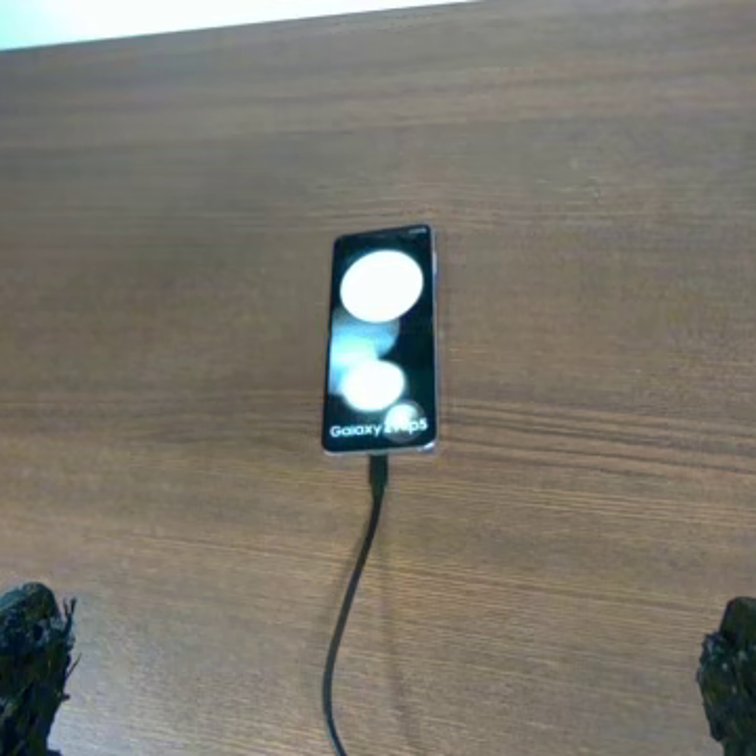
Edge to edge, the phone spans 7.1 centimeters.
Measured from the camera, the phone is 46.3 centimeters away.
